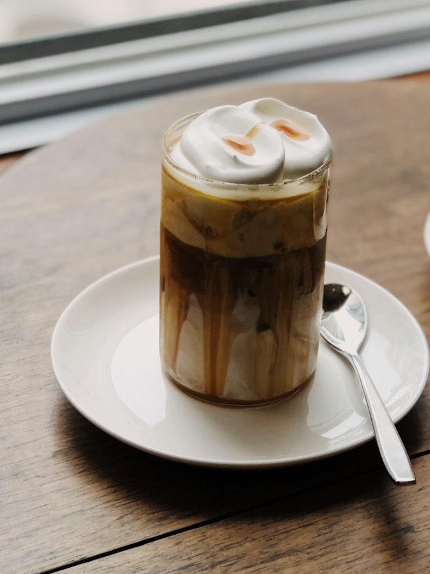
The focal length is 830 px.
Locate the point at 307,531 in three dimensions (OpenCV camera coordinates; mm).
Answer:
(49, 129, 449)

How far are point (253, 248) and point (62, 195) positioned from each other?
34 centimetres

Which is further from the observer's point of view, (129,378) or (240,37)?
(240,37)

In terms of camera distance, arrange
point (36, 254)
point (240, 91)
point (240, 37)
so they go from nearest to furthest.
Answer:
1. point (36, 254)
2. point (240, 91)
3. point (240, 37)

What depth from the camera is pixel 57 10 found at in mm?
1912

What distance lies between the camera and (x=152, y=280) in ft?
2.01

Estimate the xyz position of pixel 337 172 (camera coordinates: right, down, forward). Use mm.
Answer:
(118, -110, 794)

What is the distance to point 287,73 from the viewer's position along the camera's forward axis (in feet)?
4.50

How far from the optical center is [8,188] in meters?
0.76

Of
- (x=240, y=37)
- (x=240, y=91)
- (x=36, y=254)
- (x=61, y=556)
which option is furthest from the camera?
(x=240, y=37)

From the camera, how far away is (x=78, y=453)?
49cm

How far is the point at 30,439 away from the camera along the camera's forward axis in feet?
1.64

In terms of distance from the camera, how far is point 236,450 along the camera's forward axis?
474 millimetres

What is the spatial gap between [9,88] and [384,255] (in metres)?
0.75

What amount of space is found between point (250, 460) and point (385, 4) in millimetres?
1210

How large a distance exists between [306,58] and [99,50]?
35 cm

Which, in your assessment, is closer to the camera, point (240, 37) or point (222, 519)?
point (222, 519)

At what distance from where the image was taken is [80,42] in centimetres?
129

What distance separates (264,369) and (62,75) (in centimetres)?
89

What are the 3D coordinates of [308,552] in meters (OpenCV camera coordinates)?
(0.05, 0.14, 0.44)

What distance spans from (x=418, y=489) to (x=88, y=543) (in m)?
0.18

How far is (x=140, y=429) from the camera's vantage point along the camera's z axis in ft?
1.59

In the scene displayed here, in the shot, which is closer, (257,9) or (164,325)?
(164,325)
